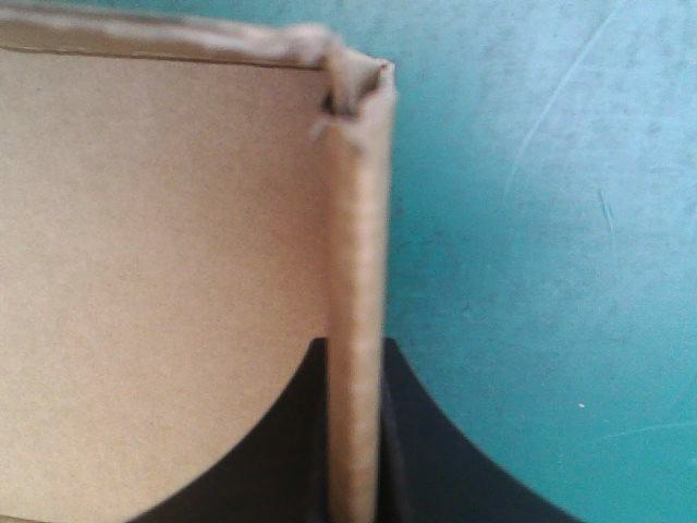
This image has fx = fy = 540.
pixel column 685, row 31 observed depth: 129 millimeters
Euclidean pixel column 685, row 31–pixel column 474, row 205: 64 millimeters
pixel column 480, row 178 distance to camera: 147 millimeters
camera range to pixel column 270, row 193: 152 millimeters
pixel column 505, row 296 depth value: 156 millimeters
